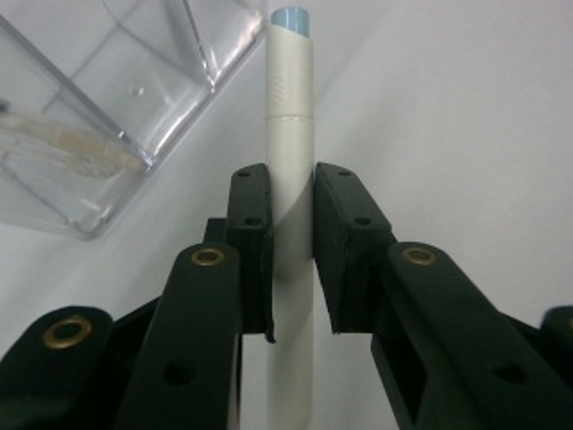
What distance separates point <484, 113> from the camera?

16.9 centimeters

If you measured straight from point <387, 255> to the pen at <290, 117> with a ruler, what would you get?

3.8 centimeters

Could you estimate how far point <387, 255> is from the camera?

7.7 centimeters

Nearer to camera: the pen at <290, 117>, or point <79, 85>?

the pen at <290, 117>

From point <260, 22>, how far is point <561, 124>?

13.6 centimeters

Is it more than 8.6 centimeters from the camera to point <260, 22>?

yes

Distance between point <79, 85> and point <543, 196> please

20.4 centimeters

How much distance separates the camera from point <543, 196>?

16.3 centimeters

